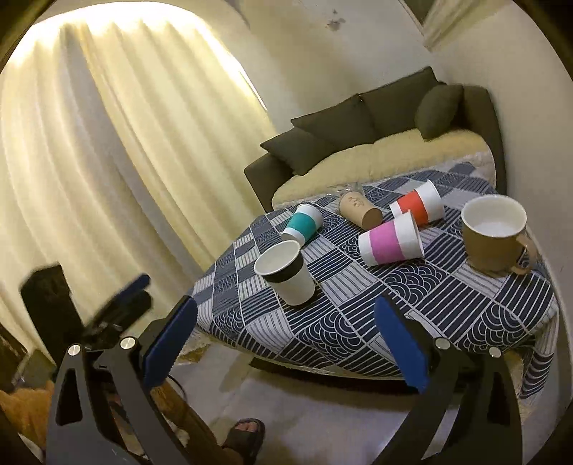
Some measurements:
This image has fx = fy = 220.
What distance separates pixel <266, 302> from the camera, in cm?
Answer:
38.5 cm
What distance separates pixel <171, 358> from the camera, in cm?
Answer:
7.7 cm
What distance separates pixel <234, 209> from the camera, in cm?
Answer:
134.7 cm
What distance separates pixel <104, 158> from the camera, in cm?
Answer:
70.2 cm
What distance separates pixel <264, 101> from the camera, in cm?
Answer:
155.0 cm
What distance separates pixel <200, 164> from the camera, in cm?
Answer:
118.3 cm
